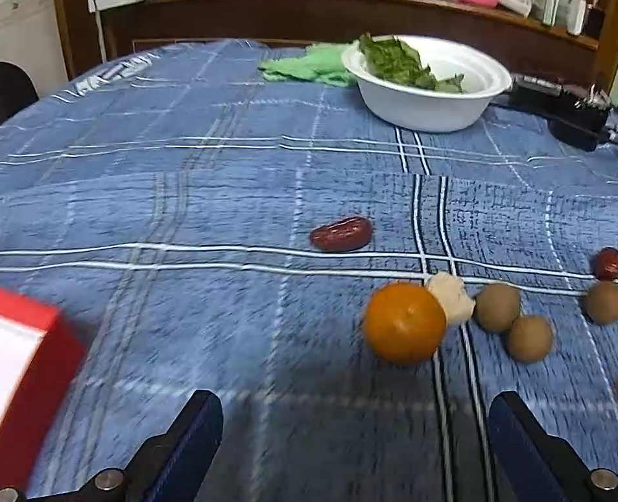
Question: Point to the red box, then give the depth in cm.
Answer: (41, 350), 13.1 cm

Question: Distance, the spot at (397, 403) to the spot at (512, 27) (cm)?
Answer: My estimate is 68.3 cm.

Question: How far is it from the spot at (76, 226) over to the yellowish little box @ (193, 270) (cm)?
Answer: I don't see the yellowish little box anywhere in the frame.

